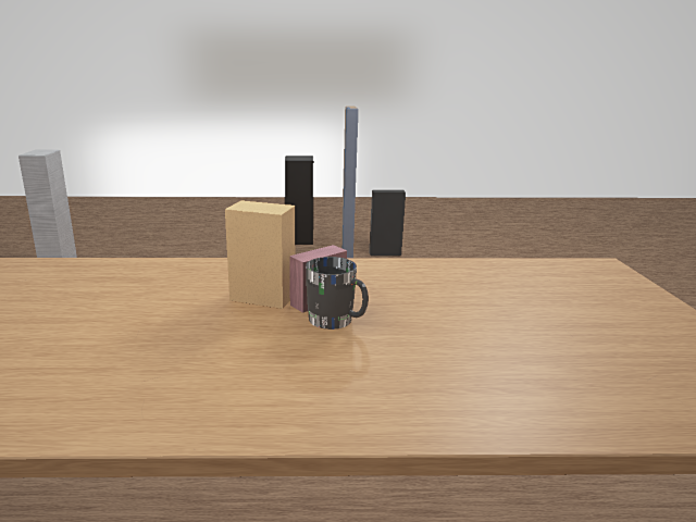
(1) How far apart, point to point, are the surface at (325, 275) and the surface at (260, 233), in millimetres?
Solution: 150
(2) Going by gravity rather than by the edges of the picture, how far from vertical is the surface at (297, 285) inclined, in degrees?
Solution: 0
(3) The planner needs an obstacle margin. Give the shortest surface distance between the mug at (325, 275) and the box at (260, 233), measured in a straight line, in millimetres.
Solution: 50
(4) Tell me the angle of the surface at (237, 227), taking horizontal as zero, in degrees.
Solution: 90
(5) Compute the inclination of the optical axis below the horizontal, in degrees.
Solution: 21
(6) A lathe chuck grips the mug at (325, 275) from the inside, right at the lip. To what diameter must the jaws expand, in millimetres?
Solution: 80
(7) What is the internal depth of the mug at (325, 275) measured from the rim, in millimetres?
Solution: 96
